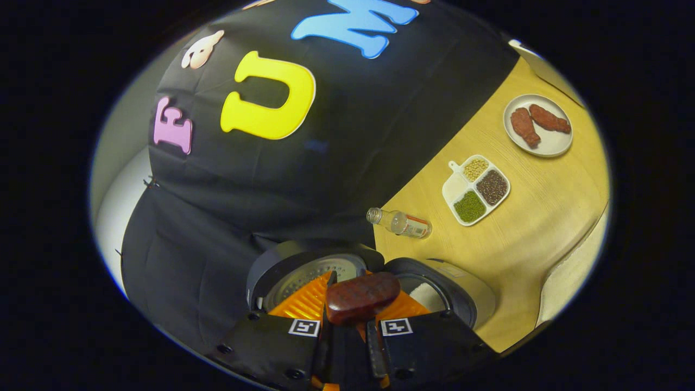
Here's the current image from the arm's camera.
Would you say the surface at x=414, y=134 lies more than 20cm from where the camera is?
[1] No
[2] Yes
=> [2] Yes
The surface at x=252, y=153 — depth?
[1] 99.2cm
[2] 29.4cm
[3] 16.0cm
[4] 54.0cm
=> [4] 54.0cm
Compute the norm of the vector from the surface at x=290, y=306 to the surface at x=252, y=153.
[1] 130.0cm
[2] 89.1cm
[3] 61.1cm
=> [3] 61.1cm
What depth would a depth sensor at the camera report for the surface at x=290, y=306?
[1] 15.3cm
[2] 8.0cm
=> [2] 8.0cm
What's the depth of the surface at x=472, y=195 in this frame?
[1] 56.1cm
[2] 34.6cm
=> [2] 34.6cm
